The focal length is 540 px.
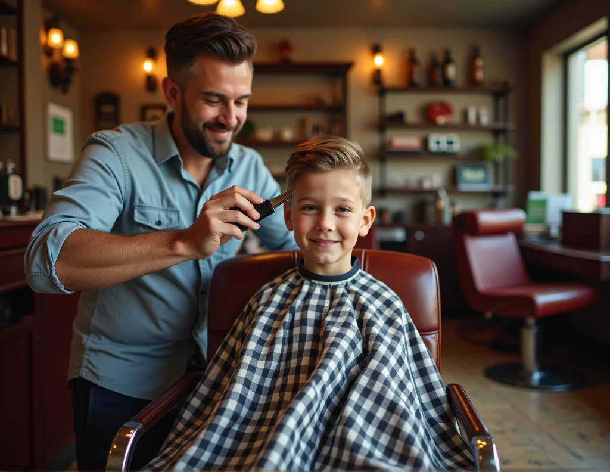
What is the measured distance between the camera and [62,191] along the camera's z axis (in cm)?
134

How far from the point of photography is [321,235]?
144 cm

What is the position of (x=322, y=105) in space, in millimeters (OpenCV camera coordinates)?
(189, -1402, 5770)

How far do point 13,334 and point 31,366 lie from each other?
218mm

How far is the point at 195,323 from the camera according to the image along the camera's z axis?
163cm

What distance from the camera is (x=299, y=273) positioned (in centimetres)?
158

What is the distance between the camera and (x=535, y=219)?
4.78 metres

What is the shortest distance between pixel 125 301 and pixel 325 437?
2.38 ft

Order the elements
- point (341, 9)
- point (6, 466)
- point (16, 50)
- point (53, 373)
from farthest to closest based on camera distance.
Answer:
point (341, 9) > point (16, 50) > point (53, 373) > point (6, 466)

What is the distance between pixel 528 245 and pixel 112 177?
11.5 ft

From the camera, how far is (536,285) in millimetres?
3824

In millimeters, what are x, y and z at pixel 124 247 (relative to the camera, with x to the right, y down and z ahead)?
(-414, 27, 1230)

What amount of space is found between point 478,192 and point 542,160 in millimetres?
770

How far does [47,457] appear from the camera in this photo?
241cm

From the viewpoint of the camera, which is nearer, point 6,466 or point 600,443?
point 6,466

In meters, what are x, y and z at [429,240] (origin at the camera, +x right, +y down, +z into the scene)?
(1.18, 0.04, 5.11)

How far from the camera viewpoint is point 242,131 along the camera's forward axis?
5.59 m

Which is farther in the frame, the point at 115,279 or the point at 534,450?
the point at 534,450

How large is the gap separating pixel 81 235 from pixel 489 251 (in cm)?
326

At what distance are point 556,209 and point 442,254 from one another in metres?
1.07

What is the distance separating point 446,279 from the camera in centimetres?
512

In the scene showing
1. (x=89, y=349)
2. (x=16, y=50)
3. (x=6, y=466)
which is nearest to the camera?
(x=89, y=349)

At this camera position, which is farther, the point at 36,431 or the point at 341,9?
the point at 341,9
